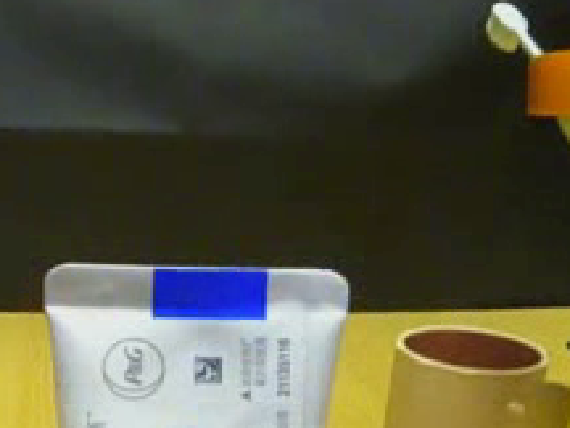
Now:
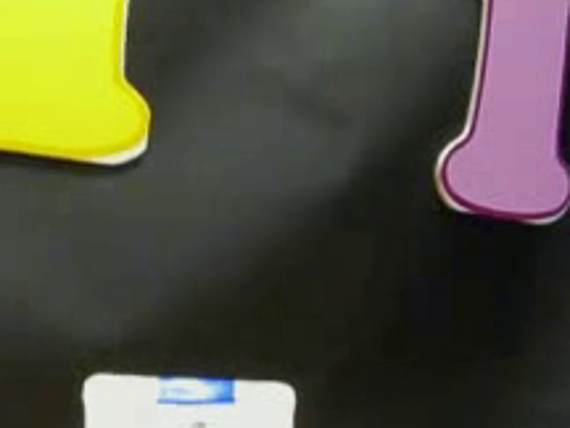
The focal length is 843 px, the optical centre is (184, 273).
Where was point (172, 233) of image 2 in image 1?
[430, 16]
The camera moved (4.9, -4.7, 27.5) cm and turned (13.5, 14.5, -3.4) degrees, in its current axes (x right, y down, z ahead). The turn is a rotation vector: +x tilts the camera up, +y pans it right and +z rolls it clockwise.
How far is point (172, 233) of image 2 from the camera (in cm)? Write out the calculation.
In image 1: (430, 16)
Lens distortion: too large to triangulate
Depth by eye ≈ 50.7 cm
